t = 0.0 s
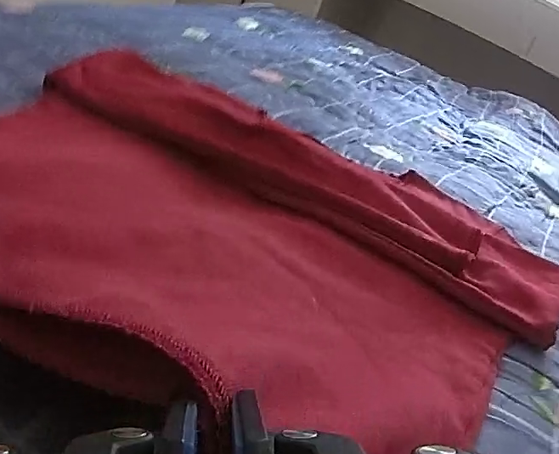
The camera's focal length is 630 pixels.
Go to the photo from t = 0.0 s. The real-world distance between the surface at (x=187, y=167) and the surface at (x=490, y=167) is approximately 50.6 cm.
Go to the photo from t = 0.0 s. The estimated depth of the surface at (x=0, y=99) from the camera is 49.6 cm.
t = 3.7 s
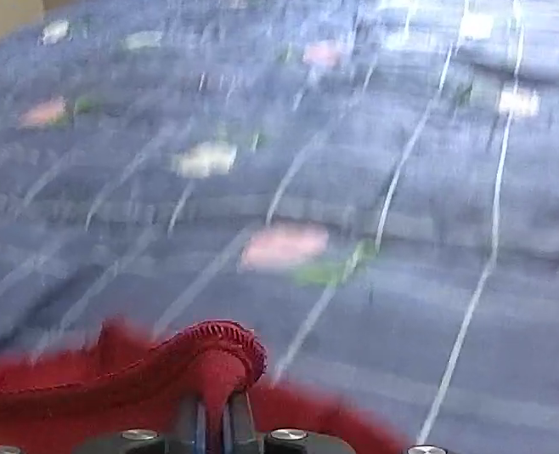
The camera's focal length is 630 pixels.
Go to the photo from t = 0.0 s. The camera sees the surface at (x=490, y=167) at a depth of 84.4 cm.
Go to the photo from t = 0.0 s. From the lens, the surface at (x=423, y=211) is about 53.4 cm away.
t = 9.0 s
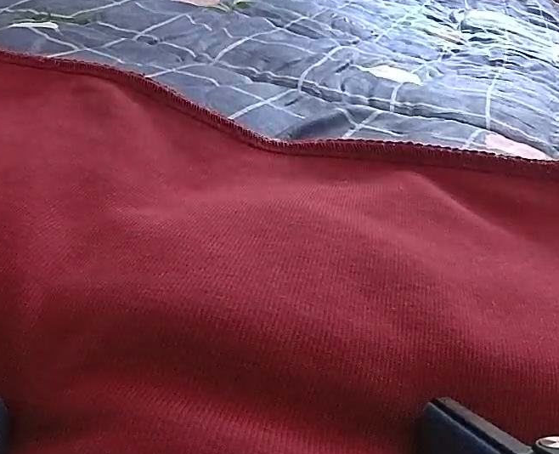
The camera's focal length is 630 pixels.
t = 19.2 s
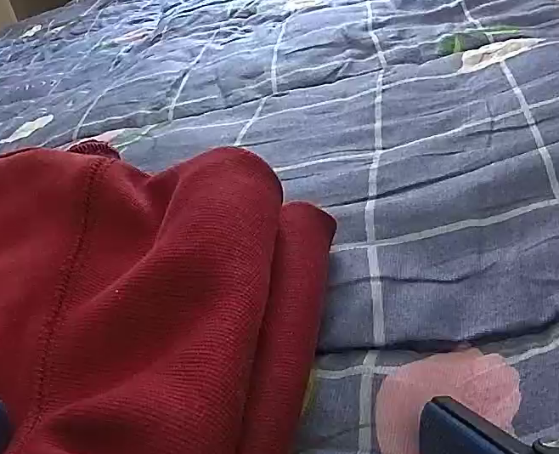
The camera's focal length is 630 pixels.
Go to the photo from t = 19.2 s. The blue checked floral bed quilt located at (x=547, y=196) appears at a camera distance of 20.7 cm.
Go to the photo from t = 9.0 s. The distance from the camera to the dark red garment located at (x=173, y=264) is 17.9 cm.
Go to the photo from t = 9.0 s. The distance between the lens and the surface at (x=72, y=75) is 29.4 cm.
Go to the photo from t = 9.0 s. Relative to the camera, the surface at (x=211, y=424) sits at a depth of 13.7 cm.
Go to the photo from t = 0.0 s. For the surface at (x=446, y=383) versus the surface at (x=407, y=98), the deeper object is the surface at (x=407, y=98).
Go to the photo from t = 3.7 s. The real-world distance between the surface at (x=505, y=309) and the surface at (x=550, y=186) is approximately 13.2 cm.
